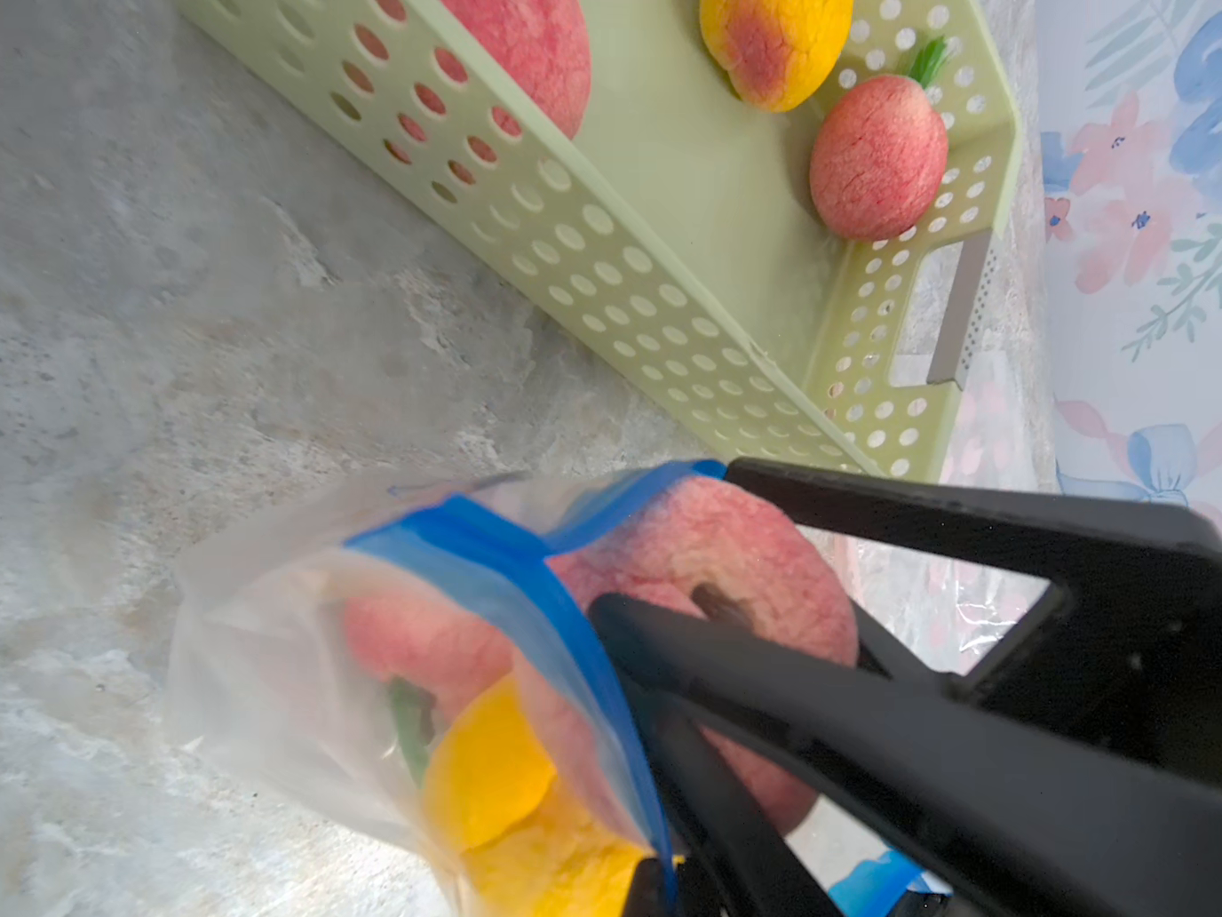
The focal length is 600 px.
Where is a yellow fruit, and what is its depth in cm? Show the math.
Location: (777, 42)
Opposite edges: (712, 55), (839, 55)
Size in the image = 839 - 712 = 127 px
Actual size ≈ 5.5 cm
Depth = focal length * actual size / size in the image = 600 * 5.5 / 127 = 26.0 cm
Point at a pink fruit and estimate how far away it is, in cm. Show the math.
Location: (877, 157)
Opposite edges: (815, 142), (947, 139)
Size in the image = sqrt((947 - 815)^2 + (142 - 139)^2) = 132 px
Actual size ≈ 6.2 cm
Depth = focal length * actual size / size in the image = 600 * 6.2 / 132 = 28.2 cm
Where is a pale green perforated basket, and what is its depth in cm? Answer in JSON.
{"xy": [664, 268], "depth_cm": 16.6}
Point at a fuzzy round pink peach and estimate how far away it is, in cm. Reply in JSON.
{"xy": [712, 557], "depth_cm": 10.0}
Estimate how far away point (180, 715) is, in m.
0.163
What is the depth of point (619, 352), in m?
0.232
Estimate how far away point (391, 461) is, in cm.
19.5
